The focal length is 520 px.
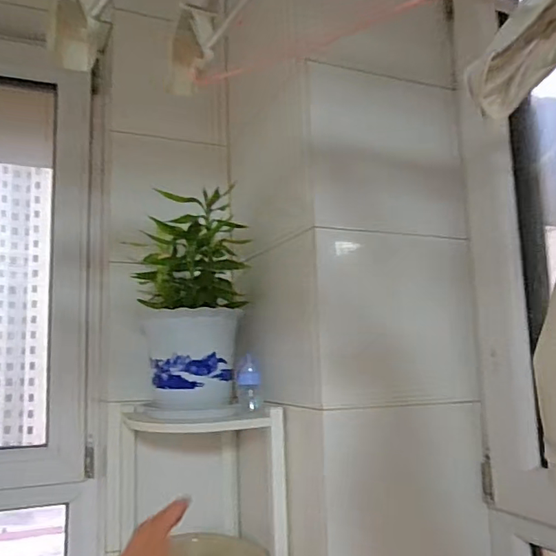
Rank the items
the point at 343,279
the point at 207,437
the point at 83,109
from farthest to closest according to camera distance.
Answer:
the point at 83,109, the point at 207,437, the point at 343,279

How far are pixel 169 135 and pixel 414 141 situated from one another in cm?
55.7

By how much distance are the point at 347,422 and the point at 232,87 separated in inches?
32.78

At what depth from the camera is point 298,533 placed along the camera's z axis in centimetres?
90.5

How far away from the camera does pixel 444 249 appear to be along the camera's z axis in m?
0.967

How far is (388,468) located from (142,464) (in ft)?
1.648

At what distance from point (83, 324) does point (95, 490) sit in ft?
1.221

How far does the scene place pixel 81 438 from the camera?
1.153 metres

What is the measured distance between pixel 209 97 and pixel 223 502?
93.4cm

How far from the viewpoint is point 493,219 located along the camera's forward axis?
100.2 centimetres

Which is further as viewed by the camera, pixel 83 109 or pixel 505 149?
pixel 83 109

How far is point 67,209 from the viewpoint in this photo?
120.0 cm

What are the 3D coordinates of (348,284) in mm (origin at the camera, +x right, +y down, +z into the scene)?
(113, 12, 892)

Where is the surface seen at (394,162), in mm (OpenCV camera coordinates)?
(208, -211, 995)

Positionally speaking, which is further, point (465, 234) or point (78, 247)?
point (78, 247)

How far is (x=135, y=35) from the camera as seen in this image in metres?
1.148

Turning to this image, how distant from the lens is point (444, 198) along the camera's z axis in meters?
1.014

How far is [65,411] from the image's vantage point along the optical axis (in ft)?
3.717

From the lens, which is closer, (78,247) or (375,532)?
(375,532)

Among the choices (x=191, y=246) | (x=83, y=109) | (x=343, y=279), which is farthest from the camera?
(x=83, y=109)

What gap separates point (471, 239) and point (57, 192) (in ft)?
3.034

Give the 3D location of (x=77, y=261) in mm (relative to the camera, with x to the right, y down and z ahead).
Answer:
(-477, -37, 1181)

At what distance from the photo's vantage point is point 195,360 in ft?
3.158
